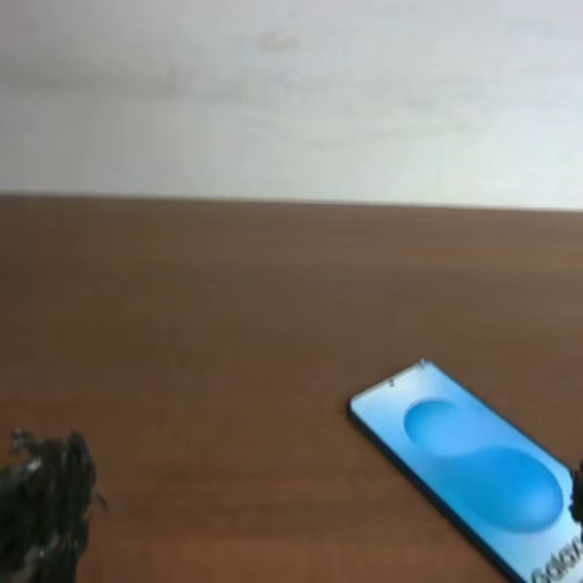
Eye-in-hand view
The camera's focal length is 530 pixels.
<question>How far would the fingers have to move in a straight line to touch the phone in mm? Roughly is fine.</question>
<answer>225</answer>
